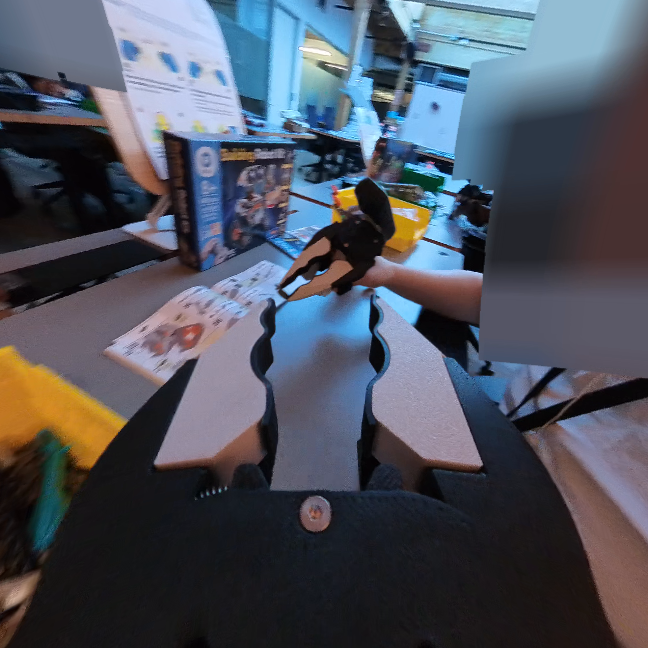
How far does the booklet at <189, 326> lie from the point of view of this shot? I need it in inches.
approx. 15.7 in

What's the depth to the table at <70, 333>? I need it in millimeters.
approx. 361 mm

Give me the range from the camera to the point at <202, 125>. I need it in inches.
approx. 21.9 in

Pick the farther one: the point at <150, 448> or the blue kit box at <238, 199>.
the blue kit box at <238, 199>

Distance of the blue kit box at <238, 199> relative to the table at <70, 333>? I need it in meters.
approx. 0.361 m

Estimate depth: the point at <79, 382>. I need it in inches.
approx. 12.2 in

